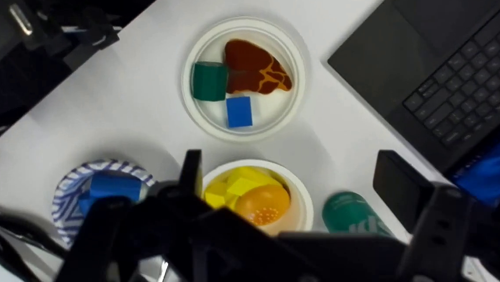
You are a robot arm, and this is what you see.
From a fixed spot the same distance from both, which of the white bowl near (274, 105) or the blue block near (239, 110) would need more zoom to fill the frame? the blue block
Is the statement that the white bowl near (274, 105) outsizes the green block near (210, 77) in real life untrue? no
